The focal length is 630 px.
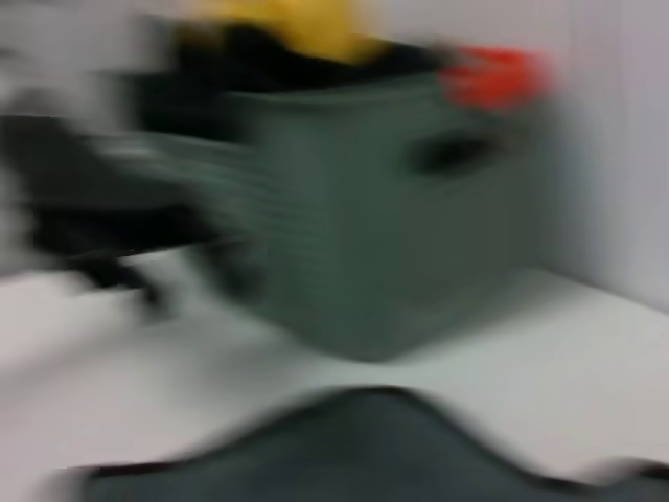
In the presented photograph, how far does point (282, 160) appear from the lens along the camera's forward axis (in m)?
0.43

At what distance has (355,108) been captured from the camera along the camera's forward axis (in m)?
0.41

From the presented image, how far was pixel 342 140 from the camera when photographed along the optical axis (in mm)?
422

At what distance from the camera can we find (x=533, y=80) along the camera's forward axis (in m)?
0.52

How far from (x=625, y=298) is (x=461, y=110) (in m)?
0.24

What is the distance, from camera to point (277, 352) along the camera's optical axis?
0.52 metres

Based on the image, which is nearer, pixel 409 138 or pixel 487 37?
pixel 409 138

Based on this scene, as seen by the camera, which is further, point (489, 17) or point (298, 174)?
point (489, 17)

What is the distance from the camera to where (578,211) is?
0.57 m

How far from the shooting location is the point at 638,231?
1.783 feet

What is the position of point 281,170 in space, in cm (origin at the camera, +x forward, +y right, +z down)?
(43.8, -4.2, -5.7)

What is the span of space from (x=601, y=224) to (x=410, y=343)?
0.21 m

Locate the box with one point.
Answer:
[387, 231]

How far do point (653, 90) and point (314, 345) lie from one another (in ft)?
1.08

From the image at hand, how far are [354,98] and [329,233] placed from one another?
0.315 feet

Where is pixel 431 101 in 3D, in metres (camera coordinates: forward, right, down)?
(0.448, 0.063, -0.106)

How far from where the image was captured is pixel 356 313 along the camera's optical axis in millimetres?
478
